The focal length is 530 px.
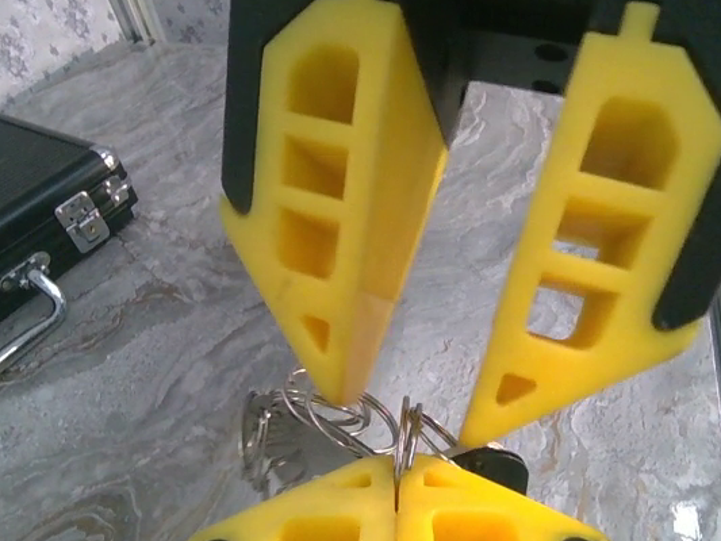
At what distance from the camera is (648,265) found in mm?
67

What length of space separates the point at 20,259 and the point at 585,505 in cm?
37.2

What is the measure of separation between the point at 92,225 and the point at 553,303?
1.073ft

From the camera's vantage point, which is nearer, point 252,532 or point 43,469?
point 252,532

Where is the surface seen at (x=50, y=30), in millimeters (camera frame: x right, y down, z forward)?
(-389, -302, 689)

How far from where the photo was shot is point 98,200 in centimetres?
39.6

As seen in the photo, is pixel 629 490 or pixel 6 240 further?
pixel 6 240

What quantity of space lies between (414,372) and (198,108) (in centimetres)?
40.4

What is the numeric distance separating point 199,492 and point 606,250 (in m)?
0.251

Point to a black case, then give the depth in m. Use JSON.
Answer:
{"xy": [14, 219], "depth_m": 0.354}

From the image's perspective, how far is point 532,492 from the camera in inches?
9.68

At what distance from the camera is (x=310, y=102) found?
83 millimetres

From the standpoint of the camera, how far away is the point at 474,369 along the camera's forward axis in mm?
300

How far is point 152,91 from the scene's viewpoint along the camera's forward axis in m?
0.612

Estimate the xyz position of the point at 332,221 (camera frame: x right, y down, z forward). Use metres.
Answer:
(-0.004, -0.007, 0.082)

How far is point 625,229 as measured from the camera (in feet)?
0.231

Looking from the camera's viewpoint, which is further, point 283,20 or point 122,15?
point 122,15

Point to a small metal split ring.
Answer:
(407, 432)

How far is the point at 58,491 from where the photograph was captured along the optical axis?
27.8 centimetres
